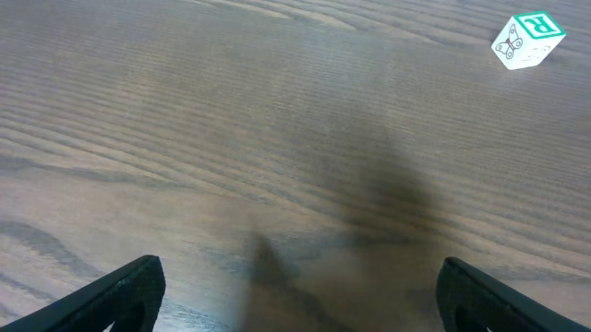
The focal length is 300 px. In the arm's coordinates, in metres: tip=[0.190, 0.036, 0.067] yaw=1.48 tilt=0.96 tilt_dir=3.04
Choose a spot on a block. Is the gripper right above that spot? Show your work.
Block: at (532, 33)
Going straight down, the gripper lands at: (293, 297)
Offset right in the picture ≈ 0.177 m
Offset up in the picture ≈ 0.180 m
Picture right, in the arm's axes = (cos(yaw), sin(yaw)) = (cos(1.48), sin(1.48)) = (0.091, 0.996)
Picture up, in the arm's axes = (-sin(yaw), cos(yaw)) = (-0.996, 0.091)
Move = offset right · picture right + offset up · picture up = 0.177 · (0.091, 0.996) + 0.180 · (-0.996, 0.091) = (-0.163, 0.193) m
Target = tip + move = (0.190, 0.036) + (-0.163, 0.193) = (0.027, 0.229) m
Length of the move = √((-0.163)² + 0.193²) = 0.253 m
Lined up (within 0.02 m)? 0.253 ≥ 0.02, so no
